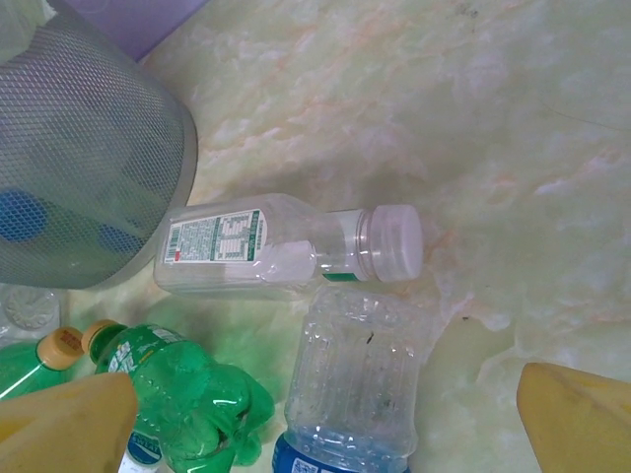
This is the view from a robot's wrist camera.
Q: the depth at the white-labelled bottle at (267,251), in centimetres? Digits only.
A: 20.6
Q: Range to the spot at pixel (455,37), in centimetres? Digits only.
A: 25.5
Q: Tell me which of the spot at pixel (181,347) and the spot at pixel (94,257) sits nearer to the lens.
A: spot at pixel (181,347)
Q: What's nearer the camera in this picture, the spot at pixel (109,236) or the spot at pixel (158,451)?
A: spot at pixel (158,451)
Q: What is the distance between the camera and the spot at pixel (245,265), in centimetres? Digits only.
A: 20.9
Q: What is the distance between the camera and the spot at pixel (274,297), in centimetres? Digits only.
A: 25.0
